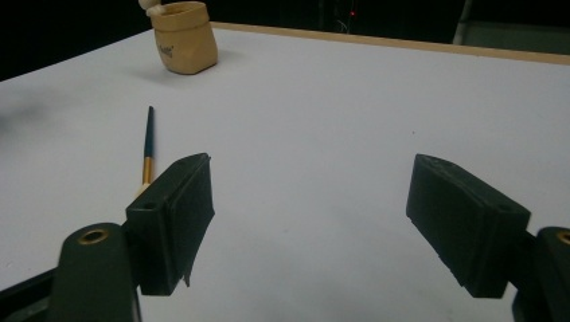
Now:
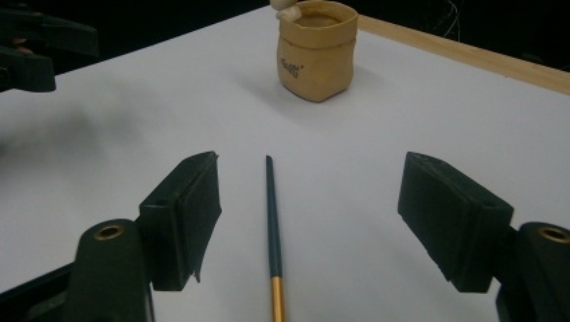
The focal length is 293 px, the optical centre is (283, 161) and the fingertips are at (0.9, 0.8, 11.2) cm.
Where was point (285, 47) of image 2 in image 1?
[159, 36]
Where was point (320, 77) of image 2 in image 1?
[187, 52]
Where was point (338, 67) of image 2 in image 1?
[199, 44]
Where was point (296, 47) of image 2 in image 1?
[164, 33]
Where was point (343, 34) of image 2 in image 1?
[196, 18]
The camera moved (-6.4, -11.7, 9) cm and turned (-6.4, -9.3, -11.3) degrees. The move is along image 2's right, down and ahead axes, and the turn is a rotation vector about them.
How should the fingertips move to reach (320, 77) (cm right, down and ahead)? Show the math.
Match in image 1: (187, 52)
Lens distortion: small
Without the rotation = (187, 52) rotated by (6.4, 9.3, 11.3) degrees = (260, 5)
Parallax in y = 5 - 77 = -72 px
Pixels from centre = 5 - 161 = -156 px
Depth = (focal length * move down - pixels from centre * move ahead) / parallax = (293 * (-11.7) - (-156) * 9) / (-72) = (-3428.1 - (-1404)) / (-72) = -2024.1 / (-72) = 28.1 cm
Right of the camera = (x - centre x) * depth / focal length = (320 - 283) * 28.1 / 293 = 3.5 cm
Down from the camera = (y - centre y) * depth / focal length = (77 - 161) * 28.1 / 293 = -8.1 cm
From the fingertips = (right, down, depth) - fingertips = (3.5, -8.1, 28.1) - (0.9, 0.8, 11.2) = (2.6, -8.9, 16.9) cm
Is that point where the fingertips would close? no
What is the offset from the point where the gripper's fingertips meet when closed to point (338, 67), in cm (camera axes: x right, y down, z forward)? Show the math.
Match in image 1: (199, 44)
Lens distortion: small
Without the rotation = (199, 44) rotated by (6.4, 9.3, 11.3) degrees = (273, -2)
Parallax in y = -2 - 67 = -69 px
Pixels from centre = -2 - 161 = -163 px
Depth = (focal length * move down - pixels from centre * move ahead) / parallax = (293 * (-11.7) - (-163) * 9) / (-69) = (-3428.1 - (-1467)) / (-69) = -1961.1 / (-69) = 28.4 cm
Right of the camera = (x - centre x) * depth / focal length = (338 - 283) * 28.4 / 293 = 5.3 cm
Down from the camera = (y - centre y) * depth / focal length = (67 - 161) * 28.4 / 293 = -9.1 cm
From the fingertips = (right, down, depth) - fingertips = (5.3, -9.1, 28.4) - (0.9, 0.8, 11.2) = (4.4, -9.9, 17.2) cm
Is that point where the fingertips would close? no
